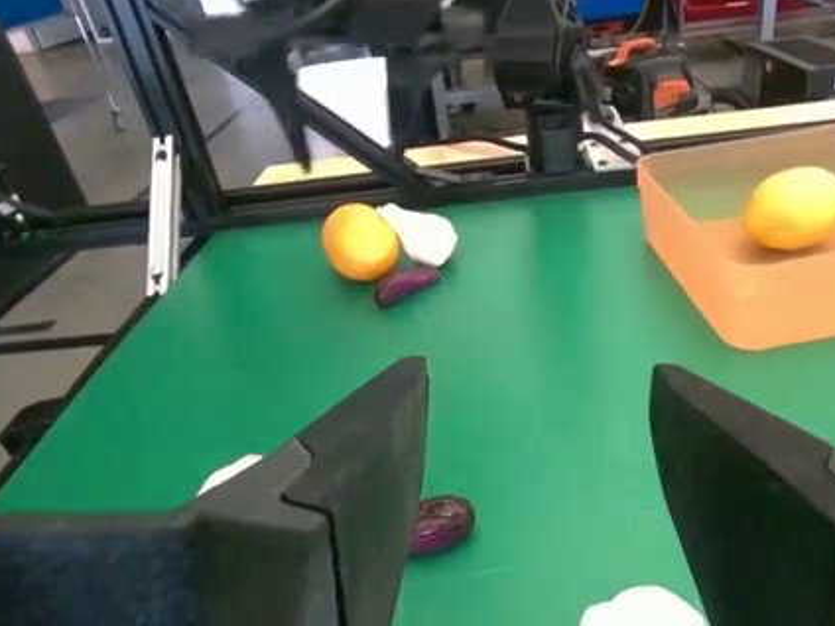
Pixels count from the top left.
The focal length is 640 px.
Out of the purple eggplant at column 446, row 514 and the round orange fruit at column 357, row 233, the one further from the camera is the round orange fruit.
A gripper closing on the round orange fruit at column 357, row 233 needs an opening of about 6.9 centimetres.
